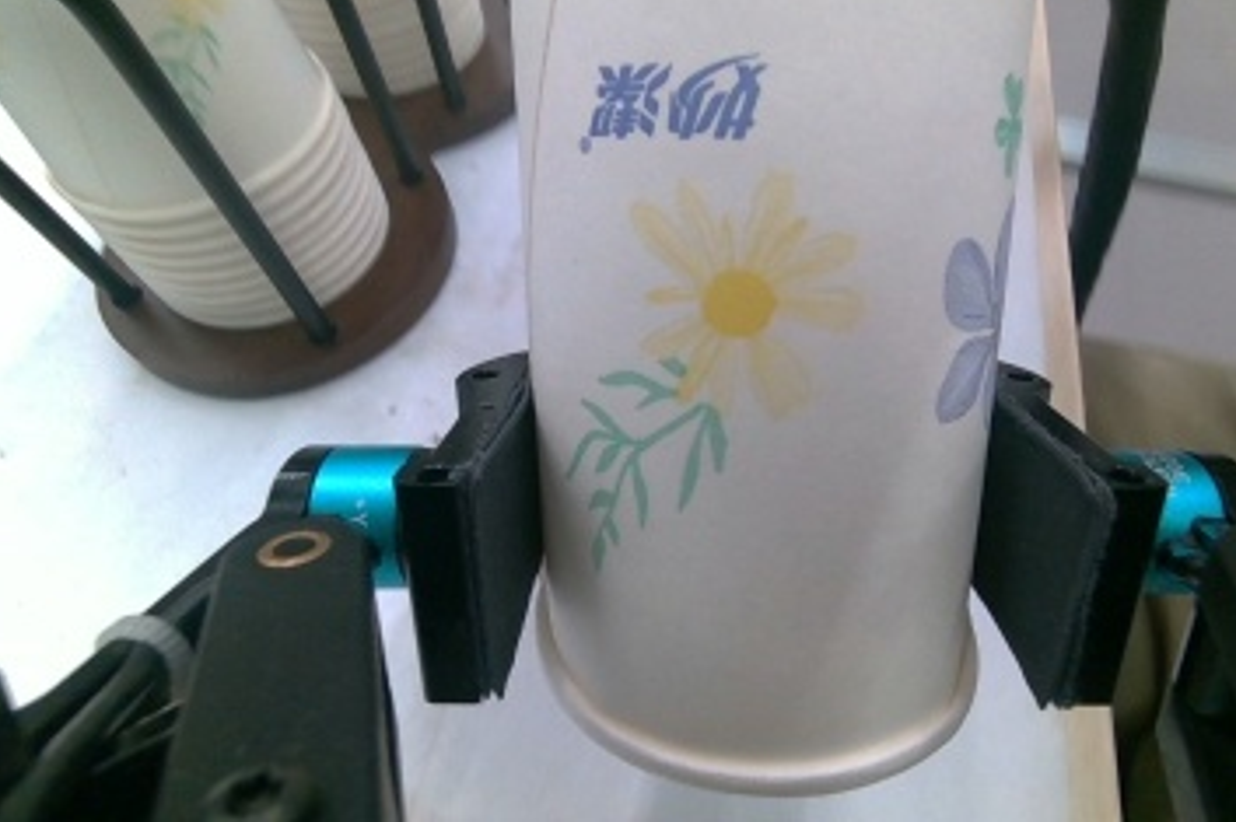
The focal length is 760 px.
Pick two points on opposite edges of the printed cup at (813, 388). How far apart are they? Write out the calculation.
Actual span ≈ 4.2 cm
Edge pixels: (537, 388), (989, 388)
Span in pixels = 989 - 537 = 452 px
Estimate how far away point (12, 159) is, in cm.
27.6
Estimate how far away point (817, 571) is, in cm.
6.6
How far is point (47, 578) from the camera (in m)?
0.19
